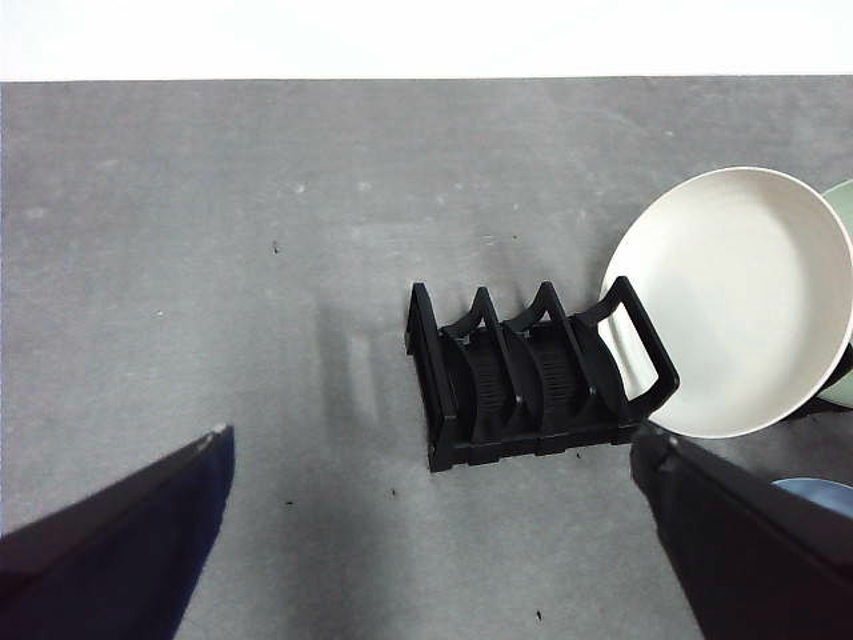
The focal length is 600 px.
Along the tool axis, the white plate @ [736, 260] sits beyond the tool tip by 334 mm.
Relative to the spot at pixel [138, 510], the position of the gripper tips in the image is higher.
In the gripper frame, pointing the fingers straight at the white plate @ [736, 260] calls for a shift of 227 mm to the right and 47 mm down.
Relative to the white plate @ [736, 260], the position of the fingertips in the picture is lower.
